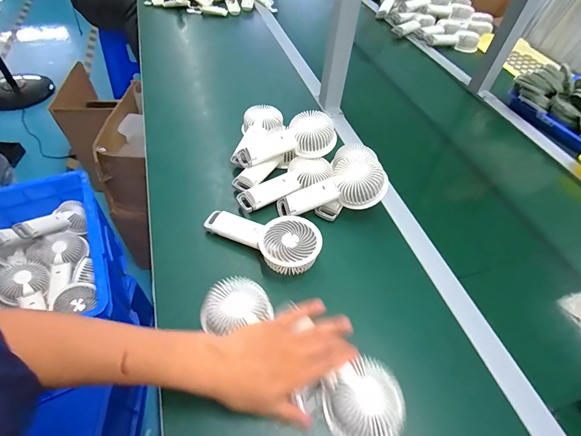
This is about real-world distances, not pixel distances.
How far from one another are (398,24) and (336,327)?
1086 mm

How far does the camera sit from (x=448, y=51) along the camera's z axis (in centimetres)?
105.8

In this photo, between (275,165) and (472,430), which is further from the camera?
(275,165)

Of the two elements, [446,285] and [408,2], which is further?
[408,2]

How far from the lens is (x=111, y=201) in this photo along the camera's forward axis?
982mm

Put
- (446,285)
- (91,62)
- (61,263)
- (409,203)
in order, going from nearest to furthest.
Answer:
(446,285) → (61,263) → (409,203) → (91,62)

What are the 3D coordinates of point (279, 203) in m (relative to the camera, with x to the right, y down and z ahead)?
(-0.019, -0.024, 0.556)

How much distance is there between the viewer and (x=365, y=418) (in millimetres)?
338

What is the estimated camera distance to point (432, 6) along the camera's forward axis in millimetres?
1093

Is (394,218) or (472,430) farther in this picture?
(394,218)

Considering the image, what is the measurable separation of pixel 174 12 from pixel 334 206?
3.208ft

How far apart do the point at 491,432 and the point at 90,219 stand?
0.776 meters

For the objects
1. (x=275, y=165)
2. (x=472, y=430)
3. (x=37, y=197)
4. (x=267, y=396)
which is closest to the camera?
(x=267, y=396)

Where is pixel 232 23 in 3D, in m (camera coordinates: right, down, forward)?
(-0.191, -0.635, 1.066)

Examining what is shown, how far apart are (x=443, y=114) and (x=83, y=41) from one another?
7.921ft

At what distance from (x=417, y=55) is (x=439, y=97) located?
19.0 centimetres

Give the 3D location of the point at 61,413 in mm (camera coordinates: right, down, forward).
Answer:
(-523, 446, 744)

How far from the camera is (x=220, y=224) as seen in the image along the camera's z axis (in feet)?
1.661

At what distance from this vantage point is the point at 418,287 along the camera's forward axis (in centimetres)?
50.9

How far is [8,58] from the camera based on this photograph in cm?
202.5

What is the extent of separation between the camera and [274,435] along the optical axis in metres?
0.362

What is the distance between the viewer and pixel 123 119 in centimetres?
101.9

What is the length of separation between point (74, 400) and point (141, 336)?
2.101 feet
